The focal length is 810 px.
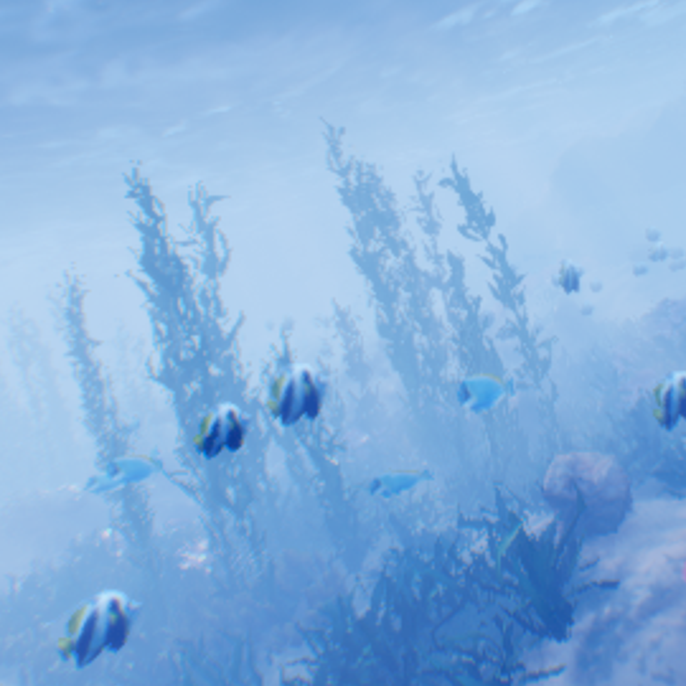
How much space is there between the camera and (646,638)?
28.9 feet

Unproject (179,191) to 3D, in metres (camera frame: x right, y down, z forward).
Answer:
(-8.73, -8.79, 47.22)

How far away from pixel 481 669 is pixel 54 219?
40.4 m

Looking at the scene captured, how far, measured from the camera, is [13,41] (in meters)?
18.9

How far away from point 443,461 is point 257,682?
7.69 metres

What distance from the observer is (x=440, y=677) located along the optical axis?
33.5 feet

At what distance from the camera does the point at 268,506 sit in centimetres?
1863

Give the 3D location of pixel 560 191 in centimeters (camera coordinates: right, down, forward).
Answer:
(1277, -888, 4537)

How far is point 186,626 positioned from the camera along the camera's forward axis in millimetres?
16236

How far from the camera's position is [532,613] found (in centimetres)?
1043

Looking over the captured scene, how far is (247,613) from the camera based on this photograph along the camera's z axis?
1594cm

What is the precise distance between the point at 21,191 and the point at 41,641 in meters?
22.7

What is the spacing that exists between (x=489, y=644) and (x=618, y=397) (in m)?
12.4

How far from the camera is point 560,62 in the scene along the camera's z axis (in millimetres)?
37955

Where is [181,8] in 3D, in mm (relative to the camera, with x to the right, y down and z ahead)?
(-3674, -7891, 19033)

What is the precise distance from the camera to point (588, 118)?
226 ft
